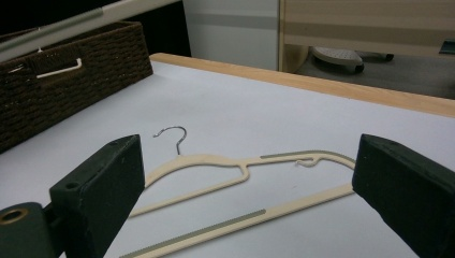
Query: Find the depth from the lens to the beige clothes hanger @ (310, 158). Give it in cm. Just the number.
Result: 29.4
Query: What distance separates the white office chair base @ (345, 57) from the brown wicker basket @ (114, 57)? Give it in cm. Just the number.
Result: 169.3
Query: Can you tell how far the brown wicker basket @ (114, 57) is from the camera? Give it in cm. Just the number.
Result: 47.4
